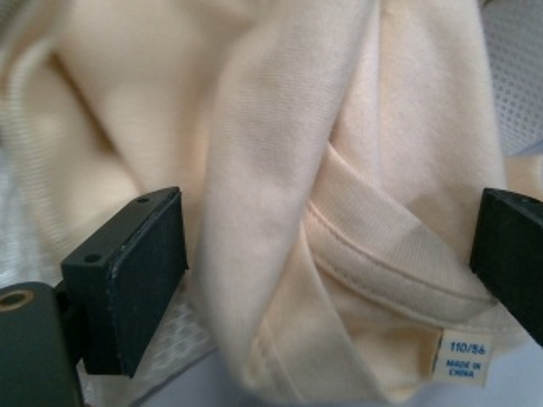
At which pixel can you see the small size label, and how far away, in centimeters?
=> (x=465, y=356), 9 cm
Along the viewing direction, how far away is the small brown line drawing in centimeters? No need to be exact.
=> not found
What's the distance from my viewpoint to the spot at (x=77, y=214) in centimeters? No need to be exact.
=> 9 cm
